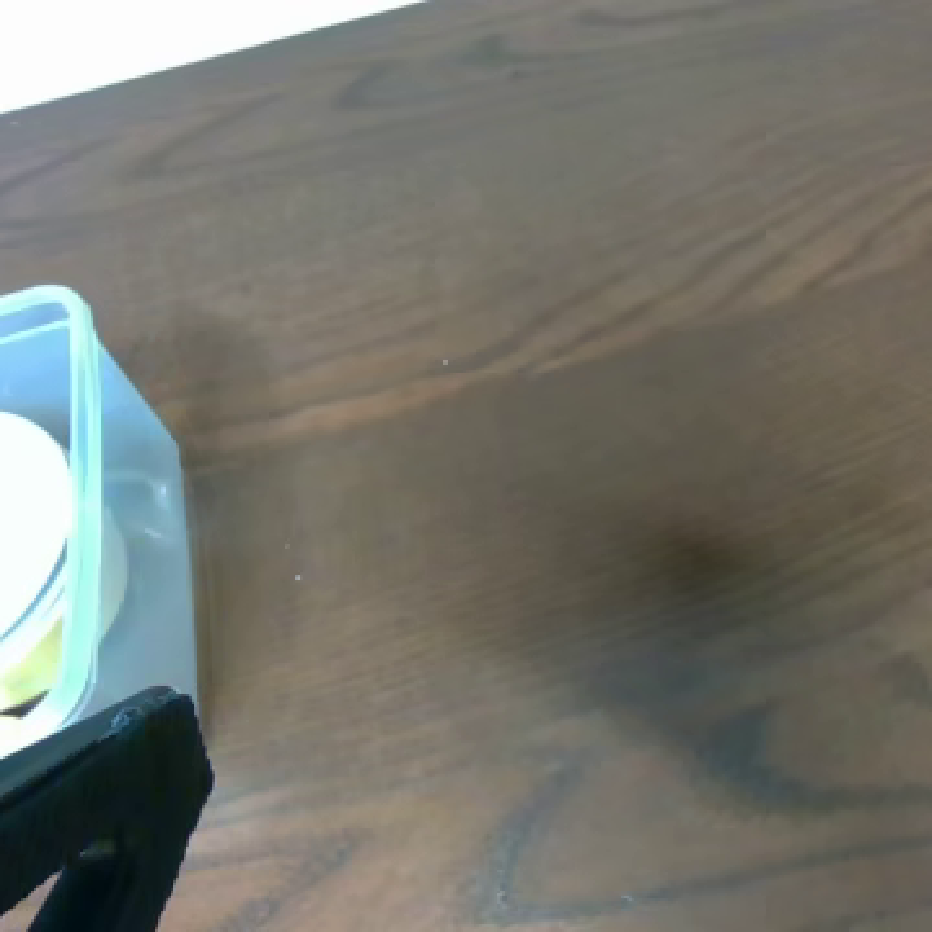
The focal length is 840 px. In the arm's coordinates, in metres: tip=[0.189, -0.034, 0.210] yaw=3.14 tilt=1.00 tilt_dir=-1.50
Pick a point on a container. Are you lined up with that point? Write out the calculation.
Container: pixel (6, 353)
Where the gripper would land, going straight down: (674, 921)
Gap right in the image ≈ -0.248 m
Gap up in the image ≈ 0.191 m
Image right, in the arm's axes = (cos(yaw), sin(yaw)) = (cos(3.14), sin(3.14)) = (-1.000, 0.002)
Image up, in the arm's axes = (-sin(yaw), cos(yaw)) = (-0.002, -1.000)
Move = gap right · image right + gap up · image up = -0.248 · (-1.000, 0.002) + 0.191 · (-0.002, -1.000) = (0.248, -0.191) m
Goal = tip + move = (0.189, -0.034) + (0.248, -0.191) = (0.437, -0.225) m
Length of the move = √(0.248² + (-0.191)²) = 0.313 m
Lined up (within 0.02 m)? 0.313 ≥ 0.02, so no
